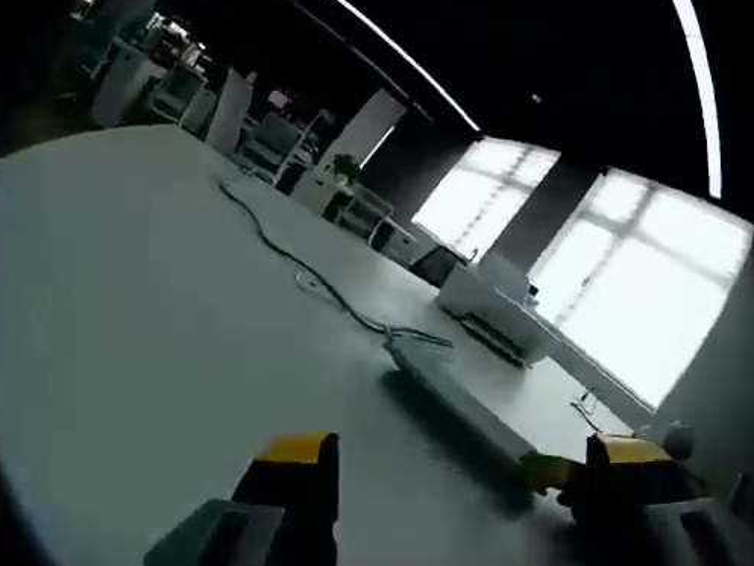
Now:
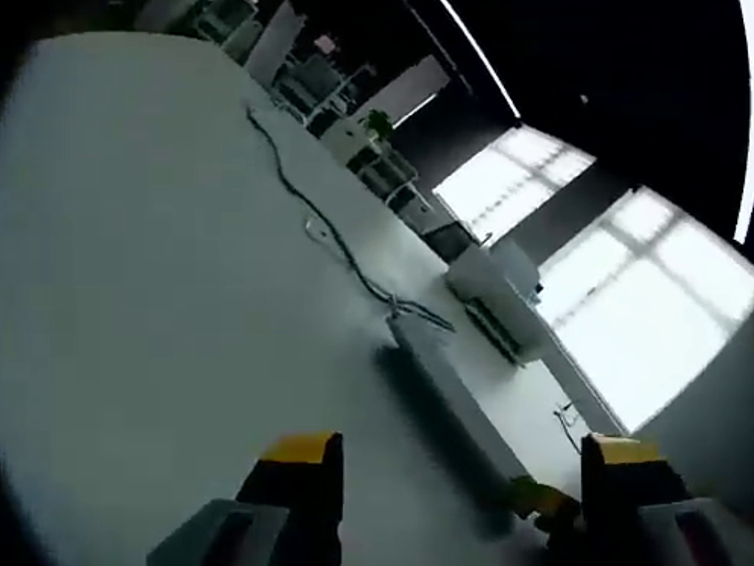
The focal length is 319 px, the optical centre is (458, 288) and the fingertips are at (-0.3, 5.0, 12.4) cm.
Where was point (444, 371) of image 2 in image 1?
[452, 386]
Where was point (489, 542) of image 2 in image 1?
[508, 521]
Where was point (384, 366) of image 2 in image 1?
[391, 389]
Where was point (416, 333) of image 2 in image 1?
[415, 354]
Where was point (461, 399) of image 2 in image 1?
[474, 409]
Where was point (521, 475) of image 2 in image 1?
[525, 454]
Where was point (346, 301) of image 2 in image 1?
[343, 337]
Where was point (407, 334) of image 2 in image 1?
[408, 357]
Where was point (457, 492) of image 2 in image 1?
[476, 486]
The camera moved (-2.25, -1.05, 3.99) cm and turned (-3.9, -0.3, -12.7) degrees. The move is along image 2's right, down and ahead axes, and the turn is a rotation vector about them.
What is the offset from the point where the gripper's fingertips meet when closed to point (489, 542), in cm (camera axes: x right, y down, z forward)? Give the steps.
Same point in image 1: (508, 521)
Lens distortion: too large to triangulate
Depth by eye ≈ 21.0 cm
Right of the camera ≈ 2.7 cm
Down from the camera ≈ 21.9 cm
Offset = (right, down, depth) - fingertips = (2.7, 21.9, 21.0) - (-0.3, 5.0, 12.4) = (3.0, 16.9, 8.6) cm
If I closed now, would that point be between the fingertips? no
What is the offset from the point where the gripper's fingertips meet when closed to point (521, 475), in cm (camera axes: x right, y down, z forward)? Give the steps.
Same point in image 1: (525, 454)
Lens distortion: too large to triangulate
Depth by eye ≈ 25.1 cm
Right of the camera ≈ 5.7 cm
Down from the camera ≈ 17.1 cm
Offset = (right, down, depth) - fingertips = (5.7, 17.1, 25.1) - (-0.3, 5.0, 12.4) = (6.0, 12.1, 12.7) cm
If I closed now, would that point be between the fingertips? no
